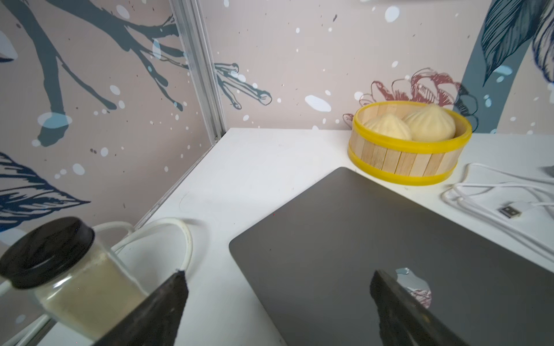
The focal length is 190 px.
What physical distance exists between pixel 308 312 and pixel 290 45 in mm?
443

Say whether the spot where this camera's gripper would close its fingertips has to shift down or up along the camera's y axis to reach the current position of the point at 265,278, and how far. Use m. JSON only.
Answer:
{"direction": "down", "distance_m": 0.049}

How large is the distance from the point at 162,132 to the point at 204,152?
13.0 cm

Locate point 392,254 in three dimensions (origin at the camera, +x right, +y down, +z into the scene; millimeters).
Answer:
(119, 81, 198)

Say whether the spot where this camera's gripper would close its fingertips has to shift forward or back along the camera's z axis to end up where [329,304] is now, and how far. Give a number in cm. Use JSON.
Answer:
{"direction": "forward", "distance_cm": 7.3}

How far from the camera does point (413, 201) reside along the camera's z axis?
264mm

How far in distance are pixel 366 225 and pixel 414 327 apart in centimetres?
17.3

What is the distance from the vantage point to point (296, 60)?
0.430m

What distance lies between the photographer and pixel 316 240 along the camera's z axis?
21.7 cm

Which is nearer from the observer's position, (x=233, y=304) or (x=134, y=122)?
(x=233, y=304)

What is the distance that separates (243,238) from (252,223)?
0.107 feet

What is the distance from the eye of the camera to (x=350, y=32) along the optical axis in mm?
387

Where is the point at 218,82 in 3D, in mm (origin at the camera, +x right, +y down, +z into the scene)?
(-144, -205, 487)

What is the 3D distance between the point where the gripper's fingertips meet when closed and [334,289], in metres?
0.111

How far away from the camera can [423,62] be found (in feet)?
1.272

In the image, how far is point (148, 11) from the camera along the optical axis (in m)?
0.340

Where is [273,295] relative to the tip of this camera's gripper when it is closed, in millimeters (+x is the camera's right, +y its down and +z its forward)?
(-2, 58, 83)

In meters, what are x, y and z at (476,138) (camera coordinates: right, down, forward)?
(0.386, -0.055, 0.371)

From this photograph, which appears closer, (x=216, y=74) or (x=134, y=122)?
(x=134, y=122)

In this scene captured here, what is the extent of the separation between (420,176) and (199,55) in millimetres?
479

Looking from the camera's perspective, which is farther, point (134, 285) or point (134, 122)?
point (134, 122)

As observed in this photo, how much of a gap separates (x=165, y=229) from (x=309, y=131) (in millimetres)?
335

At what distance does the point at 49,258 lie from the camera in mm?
120

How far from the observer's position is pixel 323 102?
1.515 ft

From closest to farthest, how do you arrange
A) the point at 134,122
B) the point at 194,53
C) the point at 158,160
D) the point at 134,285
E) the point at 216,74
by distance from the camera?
1. the point at 134,285
2. the point at 134,122
3. the point at 158,160
4. the point at 194,53
5. the point at 216,74

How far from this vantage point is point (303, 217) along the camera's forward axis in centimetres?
24.5

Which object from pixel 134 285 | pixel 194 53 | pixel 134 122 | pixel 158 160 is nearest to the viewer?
pixel 134 285
